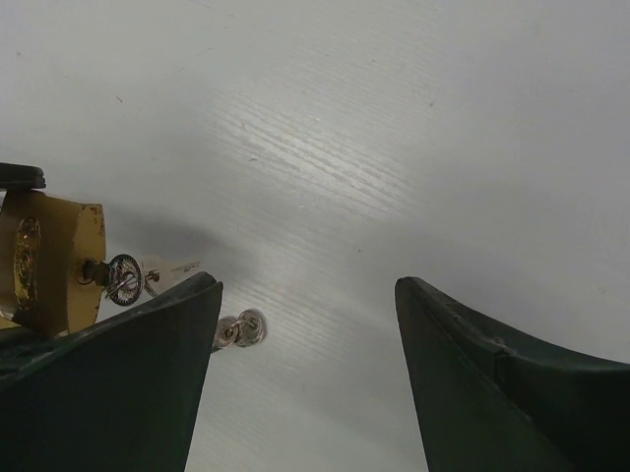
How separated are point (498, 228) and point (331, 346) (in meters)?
0.125

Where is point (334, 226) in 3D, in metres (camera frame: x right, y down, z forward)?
(0.014, -0.004, 0.245)

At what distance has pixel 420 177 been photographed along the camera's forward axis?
9.28 inches

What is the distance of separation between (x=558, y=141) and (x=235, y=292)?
0.218m

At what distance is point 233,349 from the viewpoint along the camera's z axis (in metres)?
0.258

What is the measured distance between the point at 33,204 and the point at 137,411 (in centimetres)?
11.3

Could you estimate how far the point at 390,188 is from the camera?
239 mm

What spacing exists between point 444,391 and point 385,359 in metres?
0.151

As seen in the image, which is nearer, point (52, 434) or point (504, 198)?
point (52, 434)

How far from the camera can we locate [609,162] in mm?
218

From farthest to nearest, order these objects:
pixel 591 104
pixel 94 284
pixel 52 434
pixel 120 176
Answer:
pixel 120 176
pixel 591 104
pixel 94 284
pixel 52 434

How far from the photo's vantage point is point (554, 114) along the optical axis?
22.2 centimetres

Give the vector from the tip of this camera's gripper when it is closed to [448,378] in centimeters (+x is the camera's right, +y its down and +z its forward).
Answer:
(3.5, 1.7, -5.6)

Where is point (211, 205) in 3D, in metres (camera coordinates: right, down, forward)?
(-0.068, -0.019, 0.258)

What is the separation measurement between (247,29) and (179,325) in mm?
217

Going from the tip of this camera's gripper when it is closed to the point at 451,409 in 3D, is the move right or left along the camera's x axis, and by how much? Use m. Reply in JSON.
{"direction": "right", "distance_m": 0.035}

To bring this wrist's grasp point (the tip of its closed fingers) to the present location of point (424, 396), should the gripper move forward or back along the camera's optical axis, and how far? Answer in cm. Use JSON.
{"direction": "back", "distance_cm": 3.7}

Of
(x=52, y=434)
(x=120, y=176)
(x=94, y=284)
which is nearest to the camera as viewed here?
(x=52, y=434)

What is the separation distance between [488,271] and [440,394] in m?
0.151

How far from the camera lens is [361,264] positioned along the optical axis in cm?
24.2

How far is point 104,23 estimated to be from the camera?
0.268 meters

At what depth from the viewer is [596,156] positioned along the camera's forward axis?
21.9 cm

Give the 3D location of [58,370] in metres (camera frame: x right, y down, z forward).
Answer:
(-0.037, 0.020, 0.056)

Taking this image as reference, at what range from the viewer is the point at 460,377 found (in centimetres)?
8.6

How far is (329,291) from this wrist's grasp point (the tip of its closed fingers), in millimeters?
100

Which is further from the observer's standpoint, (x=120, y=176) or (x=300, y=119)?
(x=120, y=176)

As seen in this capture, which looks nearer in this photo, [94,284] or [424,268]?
[94,284]
